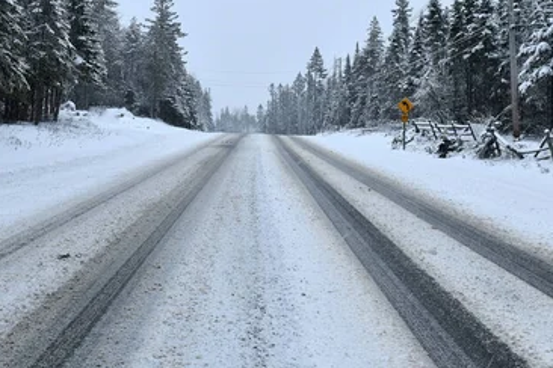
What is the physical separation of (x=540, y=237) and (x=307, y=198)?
11.4 feet

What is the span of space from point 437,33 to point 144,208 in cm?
4192

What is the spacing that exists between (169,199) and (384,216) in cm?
335

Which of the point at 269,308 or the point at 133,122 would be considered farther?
the point at 133,122

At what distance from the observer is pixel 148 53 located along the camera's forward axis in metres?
48.8

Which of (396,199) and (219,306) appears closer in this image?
(219,306)

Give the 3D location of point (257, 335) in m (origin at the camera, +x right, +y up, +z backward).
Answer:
(-0.13, -0.98, -3.26)

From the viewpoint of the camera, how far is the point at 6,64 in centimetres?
2003

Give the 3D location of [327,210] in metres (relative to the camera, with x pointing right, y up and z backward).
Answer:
(0.75, -0.38, -7.30)

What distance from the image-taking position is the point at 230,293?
13.1 feet

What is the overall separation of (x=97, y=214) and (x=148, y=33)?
4792 centimetres

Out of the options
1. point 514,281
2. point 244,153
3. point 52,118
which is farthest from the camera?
point 52,118

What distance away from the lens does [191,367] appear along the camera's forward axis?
2.85 m

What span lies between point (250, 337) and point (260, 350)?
0.59 ft

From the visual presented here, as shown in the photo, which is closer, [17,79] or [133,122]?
[17,79]

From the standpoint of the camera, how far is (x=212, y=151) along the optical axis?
57.9 feet

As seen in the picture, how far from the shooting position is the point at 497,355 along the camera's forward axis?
311 cm

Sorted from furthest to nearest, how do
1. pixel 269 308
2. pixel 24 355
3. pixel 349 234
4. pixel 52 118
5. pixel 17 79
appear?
pixel 52 118, pixel 17 79, pixel 349 234, pixel 269 308, pixel 24 355

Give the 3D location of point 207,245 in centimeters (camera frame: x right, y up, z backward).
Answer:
(-75, -65, -532)

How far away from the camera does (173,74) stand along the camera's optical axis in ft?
173

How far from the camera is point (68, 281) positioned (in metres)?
4.11

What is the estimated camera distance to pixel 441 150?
18.6 meters

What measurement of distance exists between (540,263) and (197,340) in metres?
3.63
